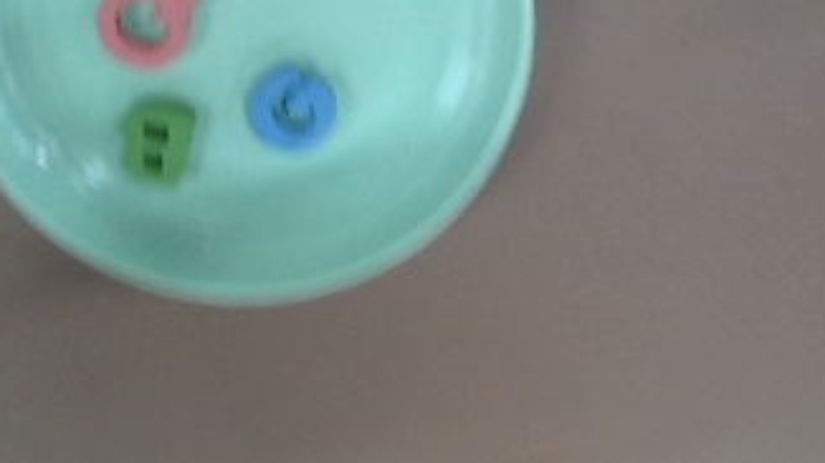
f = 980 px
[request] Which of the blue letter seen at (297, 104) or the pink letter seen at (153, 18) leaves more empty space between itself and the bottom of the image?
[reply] the pink letter
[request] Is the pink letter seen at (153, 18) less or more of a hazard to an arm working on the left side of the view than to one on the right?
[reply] more
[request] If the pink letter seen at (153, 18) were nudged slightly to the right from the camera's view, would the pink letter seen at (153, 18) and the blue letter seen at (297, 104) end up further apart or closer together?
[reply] closer together
